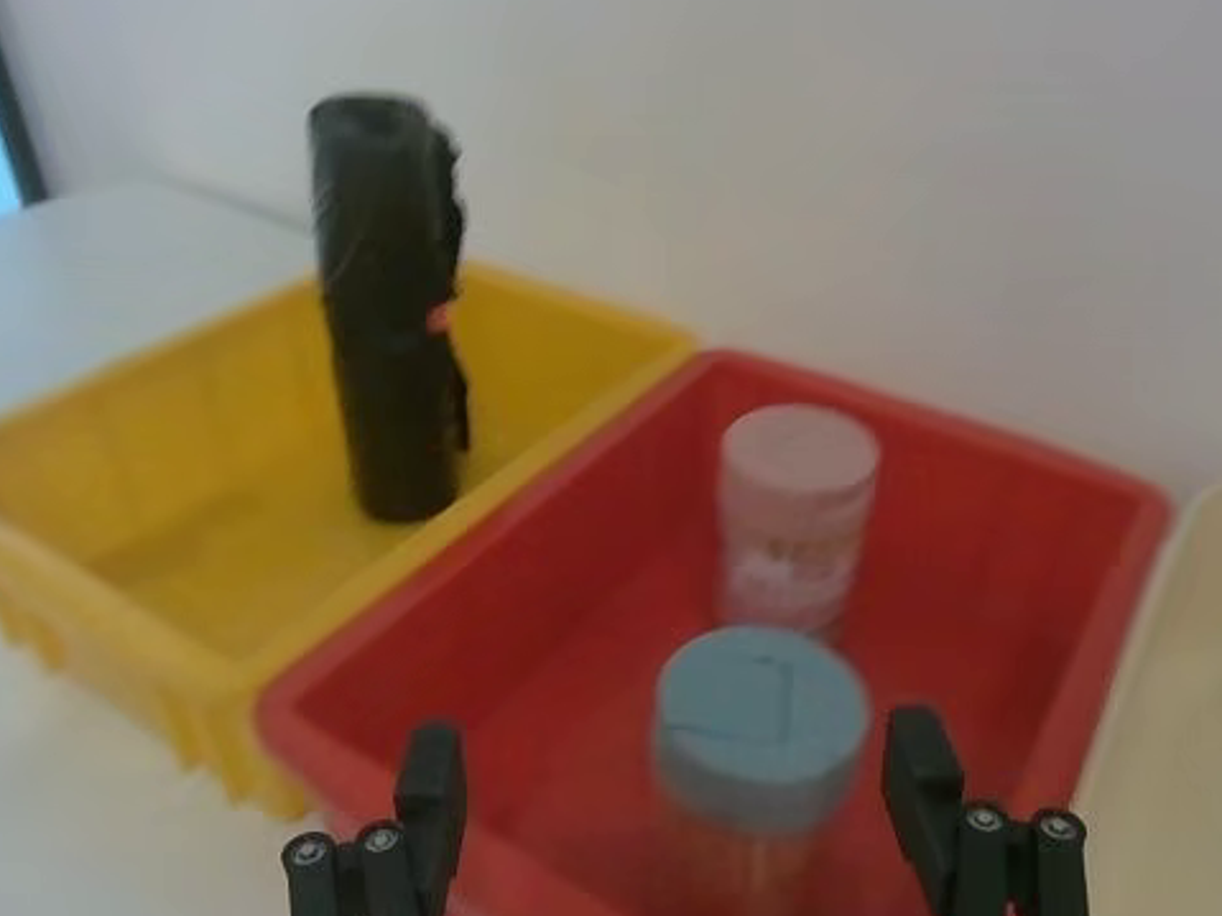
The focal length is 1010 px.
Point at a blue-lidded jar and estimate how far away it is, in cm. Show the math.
Position in the image: (764, 731)
Endpoints: (662, 787), (850, 787)
Size in the image = 850 - 662 = 188 px
Real size ≈ 4.3 cm
Distance from the camera = focal length * real size / size in the image = 1010 * 4.3 / 188 = 23.1 cm
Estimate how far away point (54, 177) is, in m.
0.850
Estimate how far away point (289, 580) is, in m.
0.394
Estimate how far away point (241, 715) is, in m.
0.258
